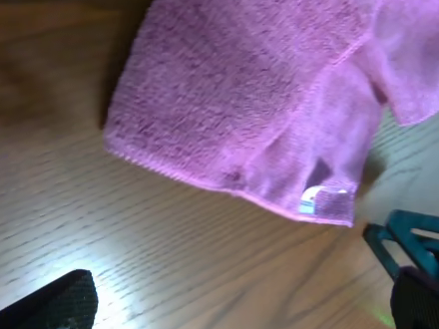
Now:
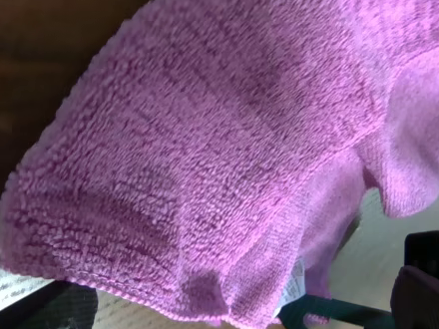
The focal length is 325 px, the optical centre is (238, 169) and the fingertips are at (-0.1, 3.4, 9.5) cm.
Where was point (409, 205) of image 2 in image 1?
[416, 112]
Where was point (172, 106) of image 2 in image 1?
[207, 36]
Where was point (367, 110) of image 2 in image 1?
[355, 24]
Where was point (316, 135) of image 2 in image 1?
[317, 51]
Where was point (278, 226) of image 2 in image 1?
[296, 130]
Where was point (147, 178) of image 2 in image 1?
[201, 95]
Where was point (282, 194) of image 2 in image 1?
[299, 102]
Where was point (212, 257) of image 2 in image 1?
[242, 151]
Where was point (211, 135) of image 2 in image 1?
[241, 60]
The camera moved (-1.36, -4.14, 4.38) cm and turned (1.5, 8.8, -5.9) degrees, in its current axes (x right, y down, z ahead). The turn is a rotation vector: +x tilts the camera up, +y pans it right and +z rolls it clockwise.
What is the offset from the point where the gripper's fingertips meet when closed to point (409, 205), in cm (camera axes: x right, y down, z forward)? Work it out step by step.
In image 1: (416, 112)
Lens distortion: small
Without the rotation = (416, 112) rotated by (-1.5, -8.8, 5.9) degrees = (359, 139)
Shift in y = 139 − 205 = -66 px
Pixels from centre = 139 − 169 = -30 px
Depth = (focal length × move down − pixels from centre × move ahead) / shift = (325 × (-4.14) − (-30) × 4.38) / (-66) = (-1345.5 − (-131.4)) / (-66) = -1214.1 / (-66) = 18.4 cm
Right of the camera = (x − centre x) × depth / focal length = (409 − 238) × 18.4 / 325 = 9.7 cm
Down from the camera = (y − centre y) × depth / focal length = (205 − 169) × 18.4 / 325 = 2.0 cm
From the fingertips = (right, down, depth) − fingertips = (9.7, 2.0, 18.4) − (-0.1, 3.4, 9.5) = (9.8, -1.4, 8.9) cm
Between the fingers? no
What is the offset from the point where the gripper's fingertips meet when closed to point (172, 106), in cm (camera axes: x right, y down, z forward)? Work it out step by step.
In image 1: (207, 36)
Lens distortion: small
Without the rotation = (207, 36) rotated by (-1.5, -8.8, 5.9) degrees = (170, 38)
Shift in y = 38 − 106 = -68 px
Pixels from centre = 38 − 169 = -131 px
Depth = (focal length × move down − pixels from centre × move ahead) / shift = (325 × (-4.14) − (-131) × 4.38) / (-68) = (-1345.5 − (-573.78)) / (-68) = -771.72 / (-68) = 11.3 cm
Right of the camera = (x − centre x) × depth / focal length = (172 − 238) × 11.3 / 325 = -2.3 cm
Down from the camera = (y − centre y) × depth / focal length = (106 − 169) × 11.3 / 325 = -2.2 cm
From the fingertips = (right, down, depth) − fingertips = (-2.3, -2.2, 11.3) − (-0.1, 3.4, 9.5) = (-2.2, -5.6, 1.8) cm
Between the fingers? no
